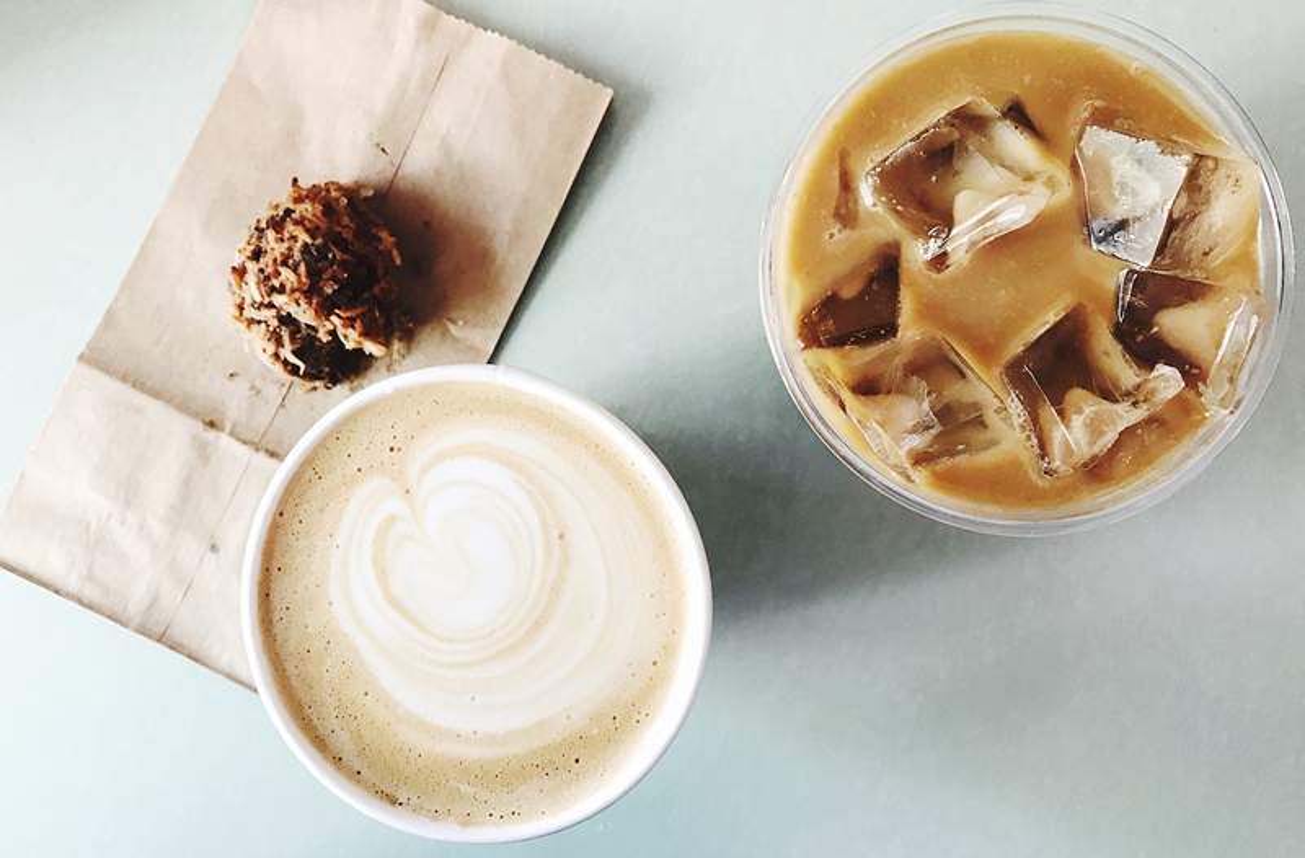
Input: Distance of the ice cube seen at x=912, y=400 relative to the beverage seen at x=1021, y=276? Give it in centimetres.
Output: 3
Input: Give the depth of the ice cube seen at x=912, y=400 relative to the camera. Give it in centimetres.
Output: 35
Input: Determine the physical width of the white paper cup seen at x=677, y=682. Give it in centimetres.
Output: 9
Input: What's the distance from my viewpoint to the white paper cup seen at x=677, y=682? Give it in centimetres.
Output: 37
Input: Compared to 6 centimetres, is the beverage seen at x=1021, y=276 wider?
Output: Yes
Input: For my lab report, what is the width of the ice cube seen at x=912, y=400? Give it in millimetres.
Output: 25
